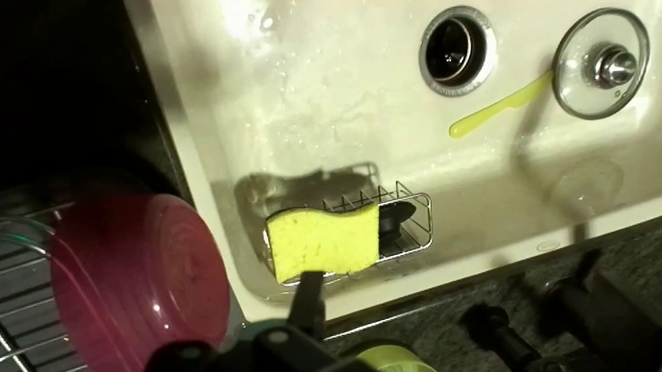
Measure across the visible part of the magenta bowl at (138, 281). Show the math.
Physical span ≈ 9.2 cm
Opposite edges: (60, 318), (214, 241)
Span in the image = √((214 − 60)² + (318 − 241)²) = 172 px
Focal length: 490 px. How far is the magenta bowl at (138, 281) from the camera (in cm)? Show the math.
Depth = focal length × physical span / span in the image = 490 × 9.2 / 172 = 26.2 cm
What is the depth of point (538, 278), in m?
0.551
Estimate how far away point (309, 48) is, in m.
0.581
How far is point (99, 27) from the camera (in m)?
0.328
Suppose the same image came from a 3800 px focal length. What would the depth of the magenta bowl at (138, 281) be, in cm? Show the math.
Depth = focal length × physical span / span in the image = 3800 × 9.2 / 172 = 203.3 cm
